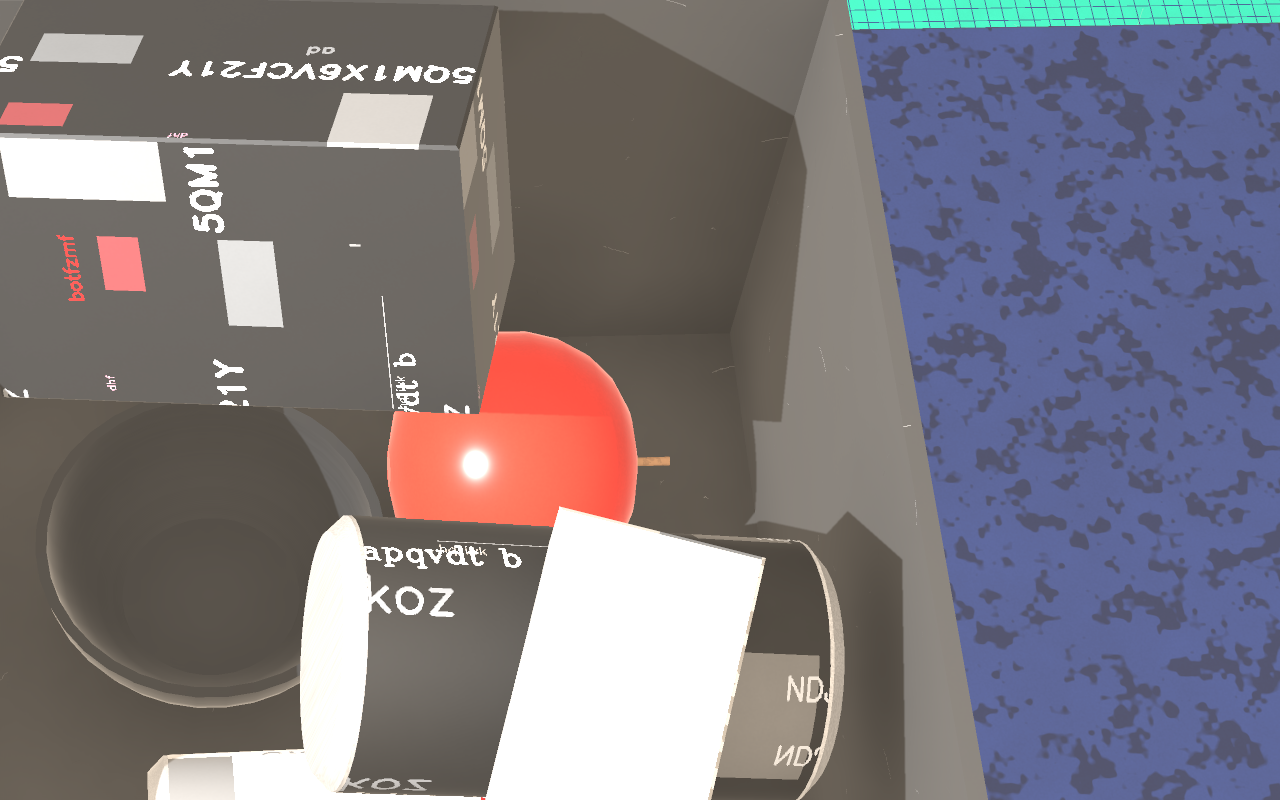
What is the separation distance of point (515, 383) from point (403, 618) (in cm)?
14.4

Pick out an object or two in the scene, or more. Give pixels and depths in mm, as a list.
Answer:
- box (253,203): 685 mm

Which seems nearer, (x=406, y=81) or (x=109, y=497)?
(x=406, y=81)

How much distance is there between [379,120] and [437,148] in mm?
19

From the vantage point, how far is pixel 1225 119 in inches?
38.75

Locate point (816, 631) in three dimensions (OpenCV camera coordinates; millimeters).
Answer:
(42, 55, 699)

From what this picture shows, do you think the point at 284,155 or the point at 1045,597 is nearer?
the point at 284,155

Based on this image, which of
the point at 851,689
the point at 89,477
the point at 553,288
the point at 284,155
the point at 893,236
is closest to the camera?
the point at 284,155

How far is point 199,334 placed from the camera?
2.330 ft

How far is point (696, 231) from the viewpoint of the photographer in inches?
33.81

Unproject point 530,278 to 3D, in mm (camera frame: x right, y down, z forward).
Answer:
(-33, -36, 871)

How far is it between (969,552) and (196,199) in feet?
0.984

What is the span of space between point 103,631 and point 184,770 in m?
0.104

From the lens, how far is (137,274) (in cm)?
70.1

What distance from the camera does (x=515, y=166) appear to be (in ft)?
2.691

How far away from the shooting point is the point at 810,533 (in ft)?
2.646

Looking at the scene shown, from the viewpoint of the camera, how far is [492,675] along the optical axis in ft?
2.214

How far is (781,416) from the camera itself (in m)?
0.840
